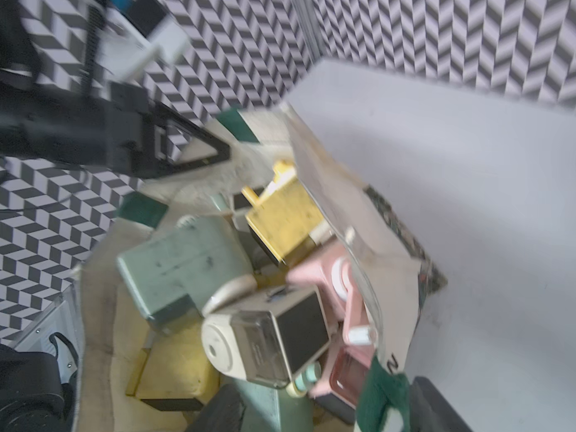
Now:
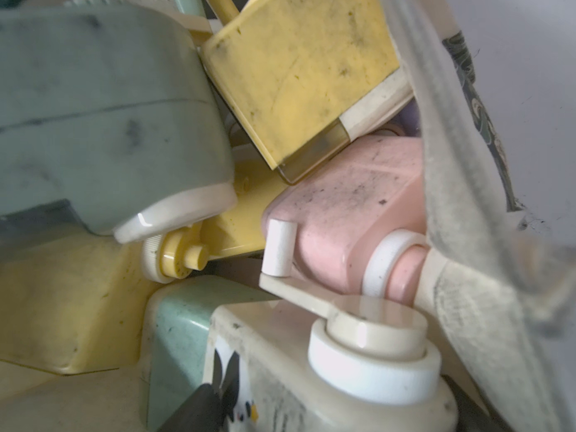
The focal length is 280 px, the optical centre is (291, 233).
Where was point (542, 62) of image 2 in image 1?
[416, 173]
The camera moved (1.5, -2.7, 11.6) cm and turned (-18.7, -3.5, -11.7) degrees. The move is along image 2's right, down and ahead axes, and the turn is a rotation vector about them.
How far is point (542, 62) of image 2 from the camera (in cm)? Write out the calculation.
Same point in image 1: (416, 173)
Lens distortion: small, but non-square pixels can throw off triangulation
Estimated depth ≈ 24.6 cm
